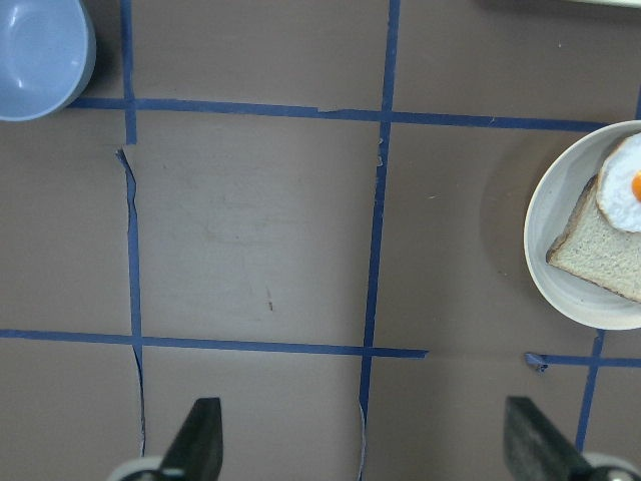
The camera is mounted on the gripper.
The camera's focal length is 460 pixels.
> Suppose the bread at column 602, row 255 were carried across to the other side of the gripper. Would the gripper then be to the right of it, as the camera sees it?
yes
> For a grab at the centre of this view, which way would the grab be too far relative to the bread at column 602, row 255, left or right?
left
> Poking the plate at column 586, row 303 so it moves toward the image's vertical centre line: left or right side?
right
